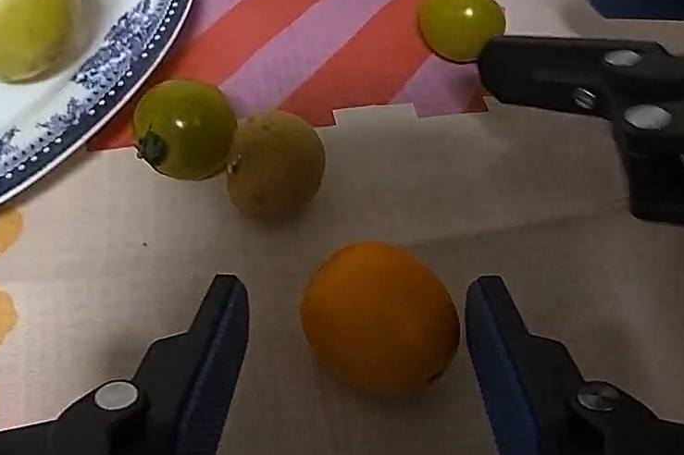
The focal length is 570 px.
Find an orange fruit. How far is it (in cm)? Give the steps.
Pixel: (380, 319)
Edges: (316, 270), (444, 368)
Size in pixels = √((444 - 316)² + (368 - 270)²) = 161 px
Physical size ≈ 3.4 cm
Depth = focal length × physical size / size in pixels = 570 × 3.4 / 161 = 12.0 cm
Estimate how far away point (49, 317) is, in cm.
12.5
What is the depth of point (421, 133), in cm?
17.5
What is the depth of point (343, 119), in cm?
17.6
